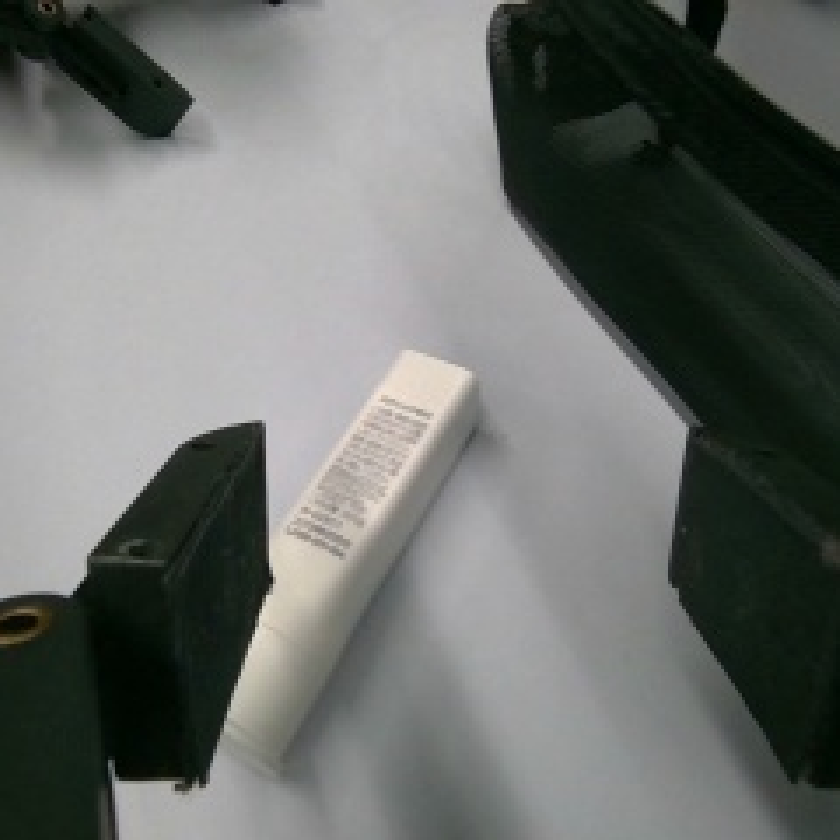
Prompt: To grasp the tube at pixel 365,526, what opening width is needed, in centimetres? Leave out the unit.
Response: 2.2

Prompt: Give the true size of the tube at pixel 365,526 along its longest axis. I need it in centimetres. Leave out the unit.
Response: 8.7

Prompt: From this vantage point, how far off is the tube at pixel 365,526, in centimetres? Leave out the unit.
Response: 14.5

